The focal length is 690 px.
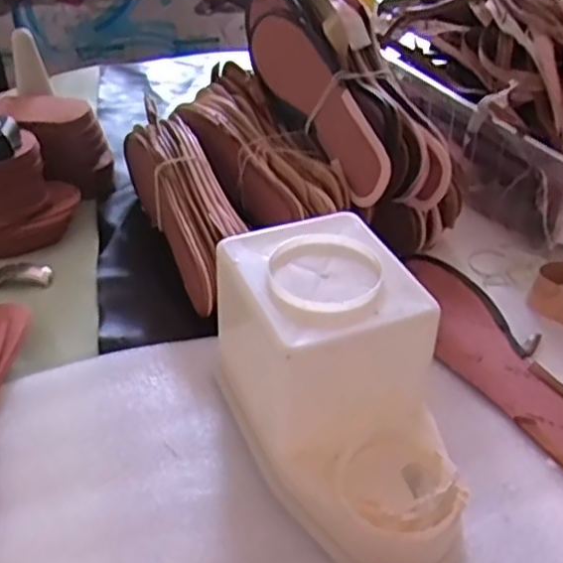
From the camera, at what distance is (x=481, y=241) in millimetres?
628

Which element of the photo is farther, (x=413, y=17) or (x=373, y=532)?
(x=413, y=17)

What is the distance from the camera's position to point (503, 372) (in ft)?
1.591

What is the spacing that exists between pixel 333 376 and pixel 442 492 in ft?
0.282

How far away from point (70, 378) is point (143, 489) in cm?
11.6

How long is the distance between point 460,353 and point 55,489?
29.1 centimetres

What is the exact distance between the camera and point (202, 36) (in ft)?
3.729

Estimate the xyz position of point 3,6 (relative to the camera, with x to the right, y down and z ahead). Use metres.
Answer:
(-0.418, -0.413, 1.041)

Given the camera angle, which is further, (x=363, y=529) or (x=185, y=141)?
(x=185, y=141)

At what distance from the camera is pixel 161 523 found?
38.7 cm

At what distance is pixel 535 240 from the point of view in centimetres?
62.0

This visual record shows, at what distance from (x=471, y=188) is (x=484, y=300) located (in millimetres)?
173

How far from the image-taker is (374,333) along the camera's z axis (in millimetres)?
362

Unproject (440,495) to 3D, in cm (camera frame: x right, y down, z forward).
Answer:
(8.5, 11.5, 36.5)

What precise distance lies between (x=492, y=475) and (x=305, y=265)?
0.172 m

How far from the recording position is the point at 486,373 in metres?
0.485

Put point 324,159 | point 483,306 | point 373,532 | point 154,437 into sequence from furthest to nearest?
point 324,159 → point 483,306 → point 154,437 → point 373,532

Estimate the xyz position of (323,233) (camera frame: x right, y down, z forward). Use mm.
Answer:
(26, -29, 424)

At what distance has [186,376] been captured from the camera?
0.478 meters

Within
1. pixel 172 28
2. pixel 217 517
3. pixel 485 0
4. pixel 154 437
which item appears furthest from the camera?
pixel 172 28

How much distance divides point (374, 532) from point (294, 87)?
0.417m

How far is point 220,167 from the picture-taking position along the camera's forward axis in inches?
24.70
